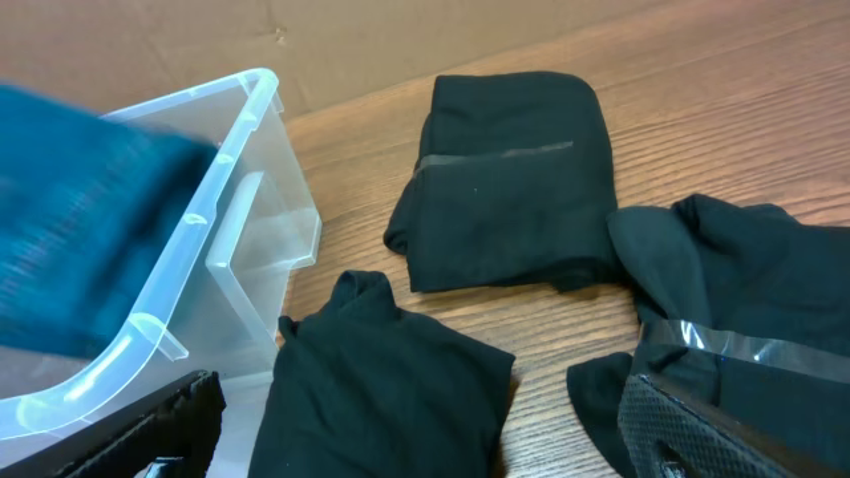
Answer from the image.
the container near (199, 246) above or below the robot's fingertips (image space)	Above.
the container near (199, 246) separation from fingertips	14 cm.
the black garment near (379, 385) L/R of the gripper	Left.
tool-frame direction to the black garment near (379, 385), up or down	Down.
